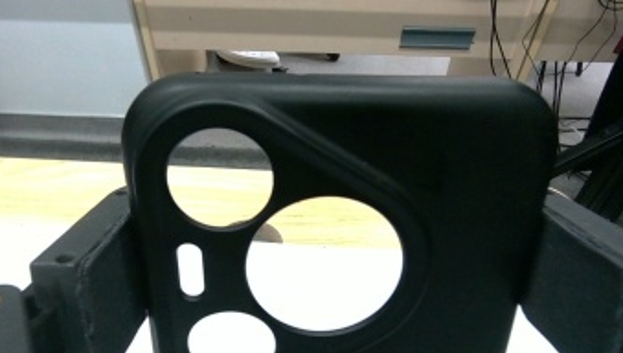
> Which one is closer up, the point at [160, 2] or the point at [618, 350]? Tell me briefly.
The point at [618, 350] sits closer.
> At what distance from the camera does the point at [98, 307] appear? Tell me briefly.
Roughly 0.069 m.
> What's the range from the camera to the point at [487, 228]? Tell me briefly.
Looks like 0.083 m.
